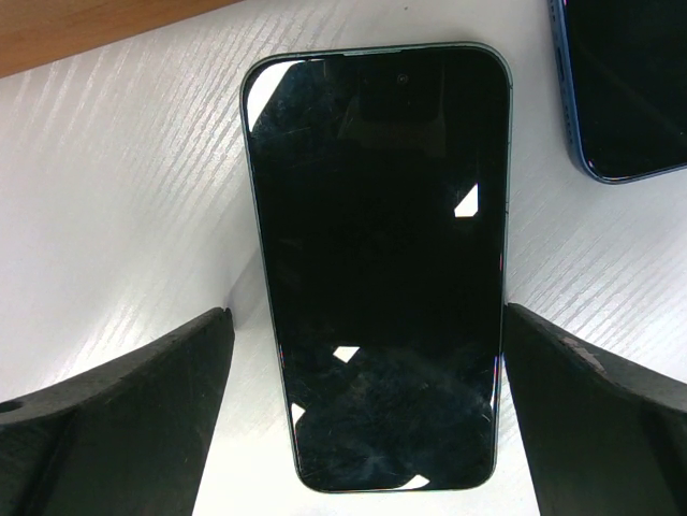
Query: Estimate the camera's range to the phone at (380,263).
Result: 13.8 centimetres
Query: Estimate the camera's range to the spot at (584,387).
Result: 8.8 centimetres
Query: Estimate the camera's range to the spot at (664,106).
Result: 11.8 centimetres
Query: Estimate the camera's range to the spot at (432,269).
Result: 13.8 centimetres
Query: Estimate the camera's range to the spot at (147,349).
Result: 10.9 centimetres
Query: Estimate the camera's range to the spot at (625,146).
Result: 12.2 centimetres
